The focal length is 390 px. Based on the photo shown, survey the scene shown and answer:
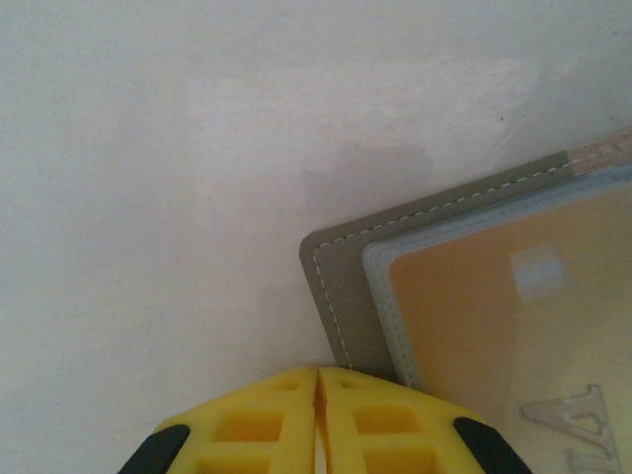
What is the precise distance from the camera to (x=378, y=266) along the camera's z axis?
0.071 m

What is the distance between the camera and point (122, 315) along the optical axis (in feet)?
0.302

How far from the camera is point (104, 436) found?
9.7cm

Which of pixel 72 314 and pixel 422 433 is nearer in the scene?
pixel 422 433

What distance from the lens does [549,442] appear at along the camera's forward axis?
0.075 m

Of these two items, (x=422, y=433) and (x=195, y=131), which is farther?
(x=195, y=131)

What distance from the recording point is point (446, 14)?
0.076 meters

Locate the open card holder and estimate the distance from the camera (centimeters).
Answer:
(341, 267), 8.3 centimeters

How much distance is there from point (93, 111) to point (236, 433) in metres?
0.075

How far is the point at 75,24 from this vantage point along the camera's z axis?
85mm

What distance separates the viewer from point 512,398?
7.3cm

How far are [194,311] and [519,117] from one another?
0.266 ft

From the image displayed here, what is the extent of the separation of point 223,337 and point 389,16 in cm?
7.7

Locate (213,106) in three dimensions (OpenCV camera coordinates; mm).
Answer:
(-22, -28, 84)

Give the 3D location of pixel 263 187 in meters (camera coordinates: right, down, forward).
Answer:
(-0.012, -0.011, 0.084)

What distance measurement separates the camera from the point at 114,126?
0.087 m

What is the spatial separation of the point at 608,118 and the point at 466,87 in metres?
0.028
